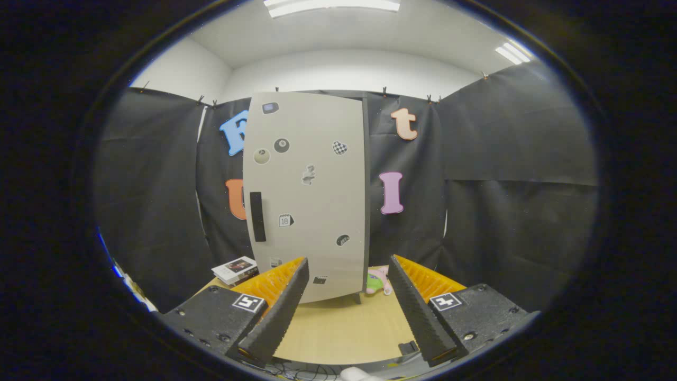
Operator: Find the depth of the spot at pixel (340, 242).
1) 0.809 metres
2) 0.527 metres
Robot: 2
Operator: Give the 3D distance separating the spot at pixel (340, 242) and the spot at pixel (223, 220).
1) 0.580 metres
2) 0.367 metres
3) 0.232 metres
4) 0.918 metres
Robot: 4
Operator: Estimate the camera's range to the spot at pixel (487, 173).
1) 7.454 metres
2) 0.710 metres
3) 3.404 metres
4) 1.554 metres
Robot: 2
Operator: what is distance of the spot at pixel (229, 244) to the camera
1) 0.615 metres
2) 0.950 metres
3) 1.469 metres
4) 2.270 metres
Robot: 2
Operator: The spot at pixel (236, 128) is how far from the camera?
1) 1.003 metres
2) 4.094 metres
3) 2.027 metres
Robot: 1
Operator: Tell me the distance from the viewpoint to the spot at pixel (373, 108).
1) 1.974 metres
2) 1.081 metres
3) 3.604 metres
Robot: 2
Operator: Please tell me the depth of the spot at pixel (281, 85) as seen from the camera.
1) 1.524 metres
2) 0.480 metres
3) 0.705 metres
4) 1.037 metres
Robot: 4
